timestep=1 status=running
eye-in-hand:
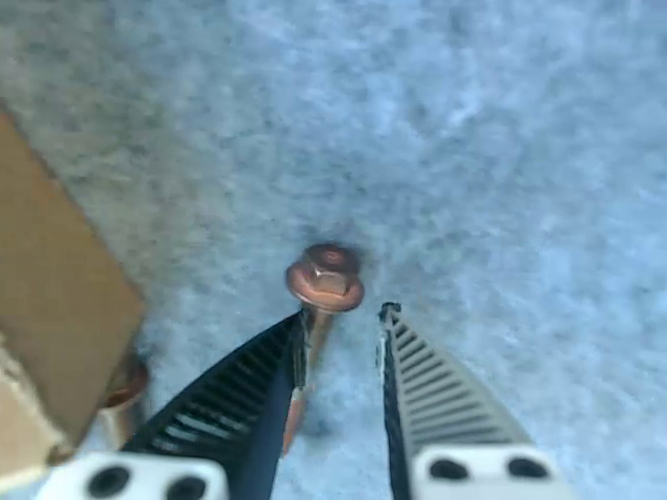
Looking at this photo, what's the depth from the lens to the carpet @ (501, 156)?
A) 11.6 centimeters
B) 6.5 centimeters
A
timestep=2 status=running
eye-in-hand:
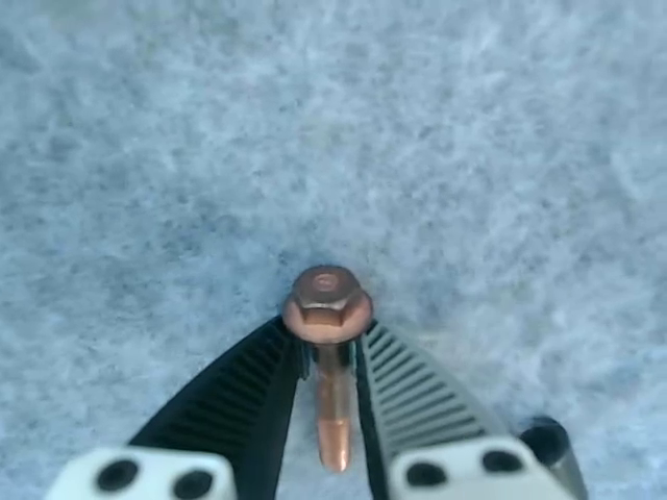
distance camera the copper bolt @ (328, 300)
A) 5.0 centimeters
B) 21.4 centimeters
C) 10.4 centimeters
C
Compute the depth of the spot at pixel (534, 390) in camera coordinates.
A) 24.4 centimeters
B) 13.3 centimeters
B
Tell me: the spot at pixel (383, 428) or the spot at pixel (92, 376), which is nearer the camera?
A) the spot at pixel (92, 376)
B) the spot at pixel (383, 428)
B
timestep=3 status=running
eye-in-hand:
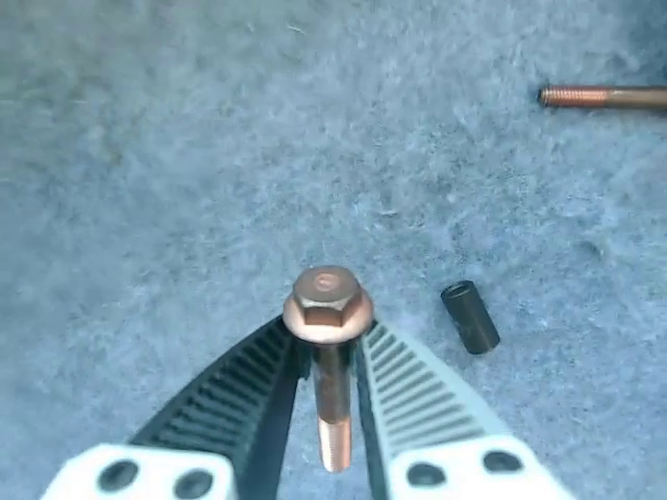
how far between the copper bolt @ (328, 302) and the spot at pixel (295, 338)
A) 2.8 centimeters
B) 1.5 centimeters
B
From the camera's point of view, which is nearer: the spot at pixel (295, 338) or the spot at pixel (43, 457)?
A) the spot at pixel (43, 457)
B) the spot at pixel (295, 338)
B
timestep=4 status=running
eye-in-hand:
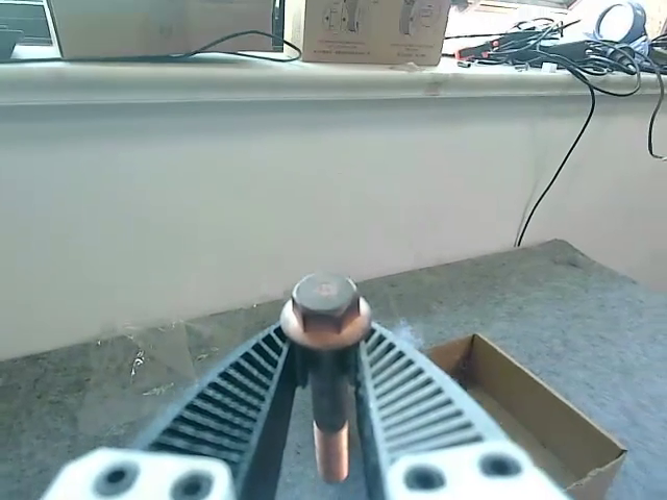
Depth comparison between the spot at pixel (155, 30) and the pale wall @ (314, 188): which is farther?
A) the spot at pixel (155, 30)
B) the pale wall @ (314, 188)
B
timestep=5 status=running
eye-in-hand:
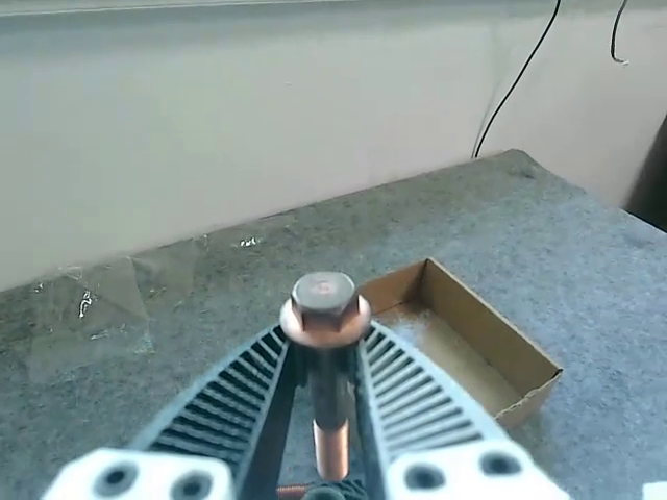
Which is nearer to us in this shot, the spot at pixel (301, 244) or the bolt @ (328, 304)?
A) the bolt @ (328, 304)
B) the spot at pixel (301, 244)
A
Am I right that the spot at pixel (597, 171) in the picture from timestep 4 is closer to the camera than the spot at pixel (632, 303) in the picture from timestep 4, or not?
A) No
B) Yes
A
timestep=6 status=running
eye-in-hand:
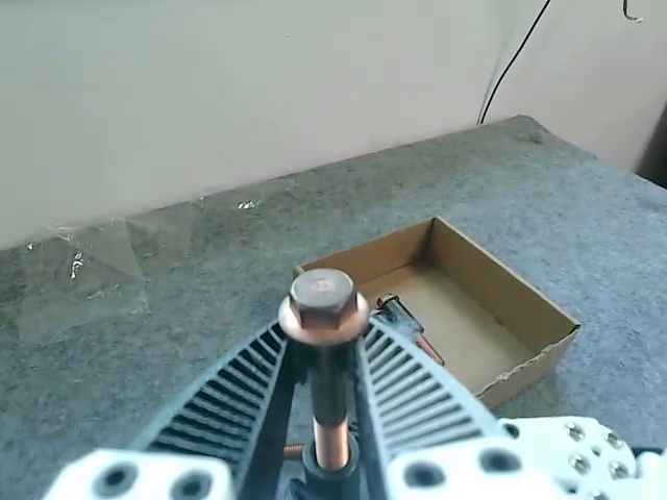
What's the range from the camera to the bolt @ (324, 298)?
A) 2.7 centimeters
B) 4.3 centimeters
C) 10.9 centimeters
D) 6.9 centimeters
C
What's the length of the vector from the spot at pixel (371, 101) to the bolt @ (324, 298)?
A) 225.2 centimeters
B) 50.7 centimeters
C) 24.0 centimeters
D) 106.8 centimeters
B
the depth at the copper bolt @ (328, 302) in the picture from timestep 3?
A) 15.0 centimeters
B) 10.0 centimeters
B
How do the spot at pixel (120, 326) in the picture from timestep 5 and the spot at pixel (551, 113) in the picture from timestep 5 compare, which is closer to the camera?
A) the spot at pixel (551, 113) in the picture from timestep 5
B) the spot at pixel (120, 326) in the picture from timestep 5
B
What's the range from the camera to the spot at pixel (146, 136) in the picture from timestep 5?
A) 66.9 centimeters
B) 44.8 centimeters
B
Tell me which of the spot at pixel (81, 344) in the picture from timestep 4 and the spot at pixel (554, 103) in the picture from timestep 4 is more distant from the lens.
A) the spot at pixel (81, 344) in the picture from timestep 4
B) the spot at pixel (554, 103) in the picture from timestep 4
B
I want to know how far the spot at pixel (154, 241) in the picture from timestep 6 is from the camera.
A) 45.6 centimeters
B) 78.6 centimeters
A
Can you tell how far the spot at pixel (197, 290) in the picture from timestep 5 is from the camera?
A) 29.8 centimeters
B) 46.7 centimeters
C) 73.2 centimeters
B
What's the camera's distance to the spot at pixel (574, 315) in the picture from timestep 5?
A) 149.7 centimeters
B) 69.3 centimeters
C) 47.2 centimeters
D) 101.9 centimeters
C
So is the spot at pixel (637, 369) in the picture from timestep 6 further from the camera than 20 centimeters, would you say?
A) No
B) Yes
B
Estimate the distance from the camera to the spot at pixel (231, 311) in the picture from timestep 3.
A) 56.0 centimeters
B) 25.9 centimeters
B
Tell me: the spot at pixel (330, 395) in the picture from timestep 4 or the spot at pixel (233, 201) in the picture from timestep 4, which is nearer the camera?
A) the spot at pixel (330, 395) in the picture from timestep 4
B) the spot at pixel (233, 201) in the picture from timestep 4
A
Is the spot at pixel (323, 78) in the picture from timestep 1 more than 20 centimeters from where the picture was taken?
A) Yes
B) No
B
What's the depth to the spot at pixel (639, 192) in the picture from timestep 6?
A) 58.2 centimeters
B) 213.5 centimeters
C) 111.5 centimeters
A
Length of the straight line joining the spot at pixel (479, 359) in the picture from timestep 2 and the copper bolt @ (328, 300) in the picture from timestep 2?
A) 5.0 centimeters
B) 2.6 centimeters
A
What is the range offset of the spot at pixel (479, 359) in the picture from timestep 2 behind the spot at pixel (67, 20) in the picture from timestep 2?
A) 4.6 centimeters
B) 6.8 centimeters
A
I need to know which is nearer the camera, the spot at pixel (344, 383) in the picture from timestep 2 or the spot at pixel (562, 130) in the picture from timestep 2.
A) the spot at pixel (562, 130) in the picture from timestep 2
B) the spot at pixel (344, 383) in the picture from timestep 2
A
